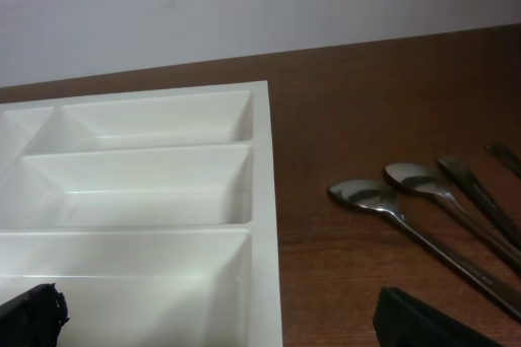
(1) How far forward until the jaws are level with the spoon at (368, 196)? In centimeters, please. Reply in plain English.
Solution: In the pointing direction, the distance still to close between the jaws and the spoon at (368, 196) is 19.7 cm.
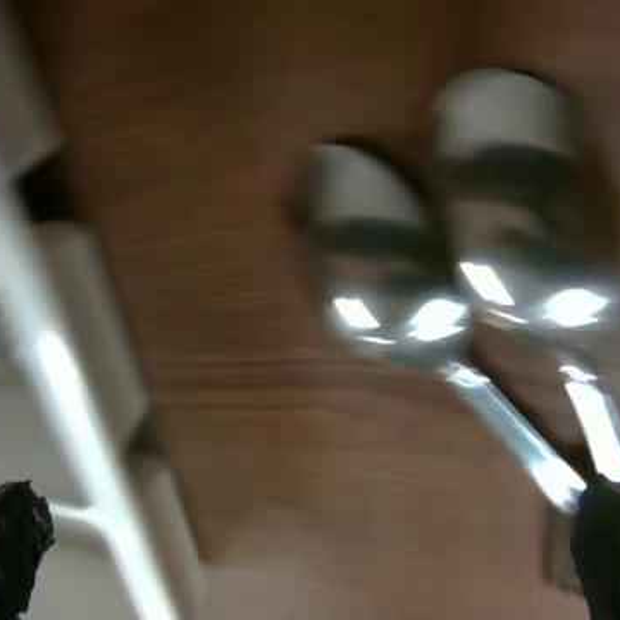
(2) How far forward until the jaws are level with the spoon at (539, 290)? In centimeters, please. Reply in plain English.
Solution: In the pointing direction, the distance still to close between the jaws and the spoon at (539, 290) is 5.0 cm.
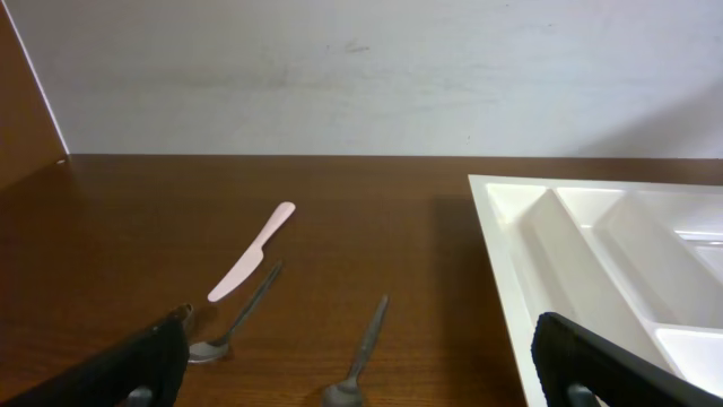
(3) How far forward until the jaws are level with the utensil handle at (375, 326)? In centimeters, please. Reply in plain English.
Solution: In the pointing direction, the distance still to close between the jaws and the utensil handle at (375, 326) is 16.1 cm.
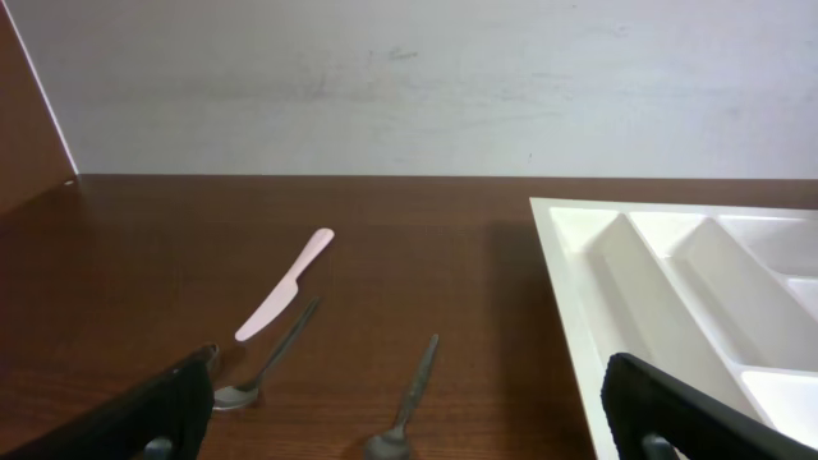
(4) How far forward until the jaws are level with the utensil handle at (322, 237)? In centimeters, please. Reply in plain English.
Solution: In the pointing direction, the distance still to close between the jaws and the utensil handle at (322, 237) is 33.8 cm.
